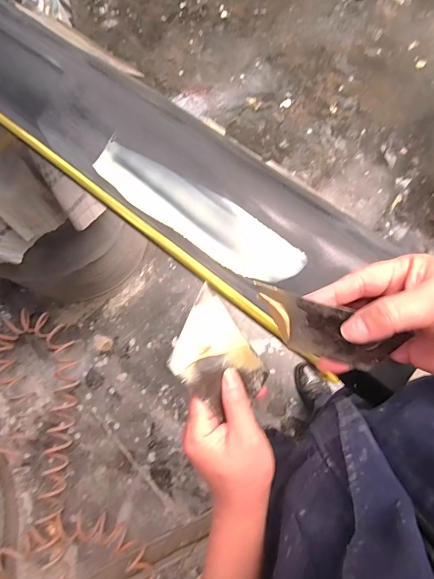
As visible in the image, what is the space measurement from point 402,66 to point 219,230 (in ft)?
5.173

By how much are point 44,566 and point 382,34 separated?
7.627 ft

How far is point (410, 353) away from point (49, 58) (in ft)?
1.639

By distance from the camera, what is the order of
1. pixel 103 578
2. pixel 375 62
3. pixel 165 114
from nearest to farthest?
pixel 165 114 → pixel 103 578 → pixel 375 62

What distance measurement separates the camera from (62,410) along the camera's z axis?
1247 millimetres

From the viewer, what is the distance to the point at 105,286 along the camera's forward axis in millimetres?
1228

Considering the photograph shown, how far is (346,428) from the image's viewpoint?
286 mm

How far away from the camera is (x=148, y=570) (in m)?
1.139

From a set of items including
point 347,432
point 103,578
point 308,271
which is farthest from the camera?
point 103,578

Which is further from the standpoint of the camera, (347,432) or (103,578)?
(103,578)

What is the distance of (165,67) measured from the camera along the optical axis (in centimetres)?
150.3

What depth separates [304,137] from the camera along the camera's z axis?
55.79 inches

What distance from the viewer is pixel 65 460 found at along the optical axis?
120.4 cm

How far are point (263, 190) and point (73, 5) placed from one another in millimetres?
1771

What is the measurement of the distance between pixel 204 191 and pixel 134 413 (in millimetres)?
1072

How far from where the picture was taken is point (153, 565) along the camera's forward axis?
3.770 feet

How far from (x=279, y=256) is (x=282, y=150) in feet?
3.886

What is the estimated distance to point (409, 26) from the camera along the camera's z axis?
1.479 m

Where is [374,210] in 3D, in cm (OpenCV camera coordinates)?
(60.5, -30.3, 137.1)

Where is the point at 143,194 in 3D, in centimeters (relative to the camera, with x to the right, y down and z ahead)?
(-8.2, -10.6, 39.7)

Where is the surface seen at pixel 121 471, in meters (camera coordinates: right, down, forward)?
(-0.328, 0.623, 1.222)

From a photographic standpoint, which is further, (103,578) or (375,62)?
(375,62)
